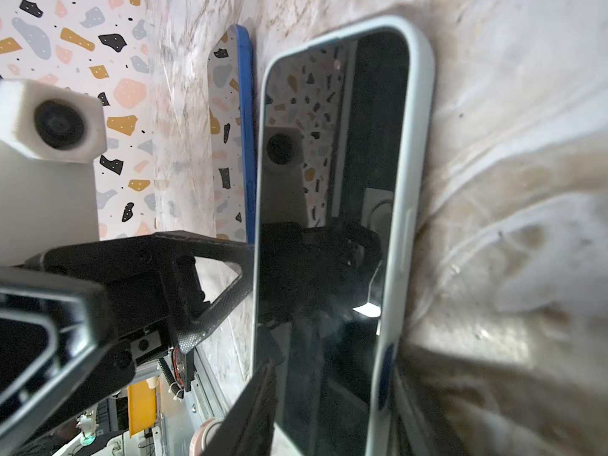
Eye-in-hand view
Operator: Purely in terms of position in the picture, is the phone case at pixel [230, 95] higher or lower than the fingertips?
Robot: Higher
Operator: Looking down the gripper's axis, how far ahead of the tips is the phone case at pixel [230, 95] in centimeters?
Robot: 13.0
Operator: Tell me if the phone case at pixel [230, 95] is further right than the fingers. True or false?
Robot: False
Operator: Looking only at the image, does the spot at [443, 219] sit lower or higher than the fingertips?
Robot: Higher
